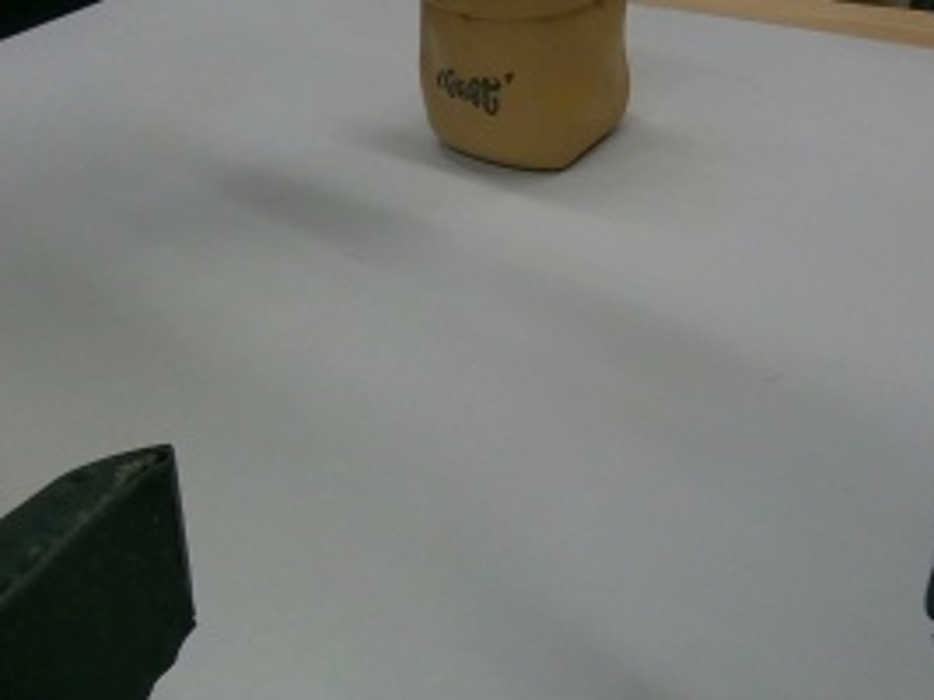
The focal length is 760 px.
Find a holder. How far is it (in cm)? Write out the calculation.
Pixel: (526, 82)
Opposite edges: (421, 85), (627, 85)
Size in pixels = 627 − 421 = 206 px
Physical size ≈ 8.1 cm
Distance from the camera = focal length × physical size / size in pixels = 760 × 8.1 / 206 = 29.9 cm
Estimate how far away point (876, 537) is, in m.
0.166
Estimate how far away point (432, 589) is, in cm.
17.3
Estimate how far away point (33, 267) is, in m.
0.305
